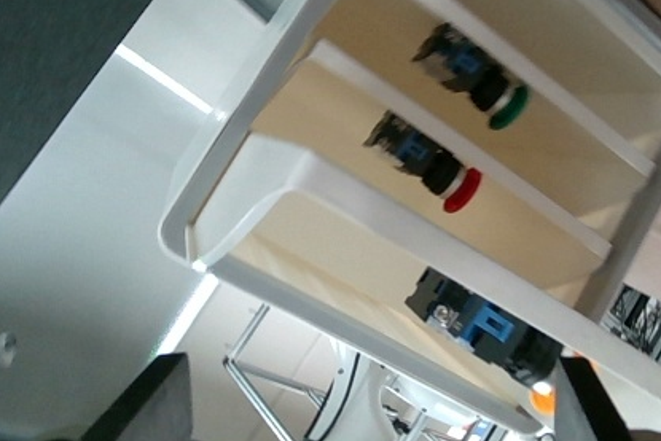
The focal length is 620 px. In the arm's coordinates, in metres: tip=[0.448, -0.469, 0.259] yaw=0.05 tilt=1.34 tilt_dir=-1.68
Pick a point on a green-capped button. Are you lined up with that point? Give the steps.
Green-capped button: pixel (473, 77)
Where the gripper would land if lowered straight down: above the picture
Error right in the picture: about -0.045 m
Error up in the picture: about -0.217 m
Picture right, in the arm's axes = (cos(yaw), sin(yaw)) = (cos(0.05), sin(0.05)) = (0.999, 0.050)
Picture up, in the arm's axes = (-sin(yaw), cos(yaw)) = (-0.050, 0.999)
Move = error right * picture right + error up * picture up = -0.045 * (0.999, 0.050) + (-0.217) * (-0.050, 0.999) = (-0.034, -0.219) m
New position = tip + move = (0.448, -0.469) + (-0.034, -0.219) = (0.414, -0.688) m
Distance to move = sqrt((-0.034)^2 + (-0.219)^2) = 0.222 m
Lined up (within 0.02 m)? 0.222 >= 0.02, so no
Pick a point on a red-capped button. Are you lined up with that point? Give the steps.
Red-capped button: pixel (427, 156)
Where the gripper would land if lowered straight down: above the picture
Error right in the picture: about -0.041 m
Error up in the picture: about -0.223 m
Picture right, in the arm's axes = (cos(yaw), sin(yaw)) = (cos(0.05), sin(0.05)) = (0.999, 0.050)
Picture up, in the arm's axes = (-sin(yaw), cos(yaw)) = (-0.050, 0.999)
Move = error right * picture right + error up * picture up = -0.041 * (0.999, 0.050) + (-0.223) * (-0.050, 0.999) = (-0.030, -0.225) m
New position = tip + move = (0.448, -0.469) + (-0.030, -0.225) = (0.418, -0.694) m
Distance to move = sqrt((-0.030)^2 + (-0.225)^2) = 0.227 m
Lined up (within 0.02 m)? 0.227 >= 0.02, so no
